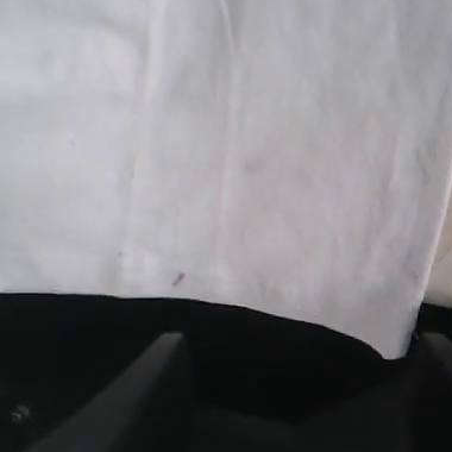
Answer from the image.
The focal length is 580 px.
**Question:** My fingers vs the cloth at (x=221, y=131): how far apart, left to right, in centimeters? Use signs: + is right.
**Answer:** -2.9

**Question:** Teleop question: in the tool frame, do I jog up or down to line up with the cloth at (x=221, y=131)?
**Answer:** up

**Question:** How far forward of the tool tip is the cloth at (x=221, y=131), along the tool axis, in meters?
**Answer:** 0.121

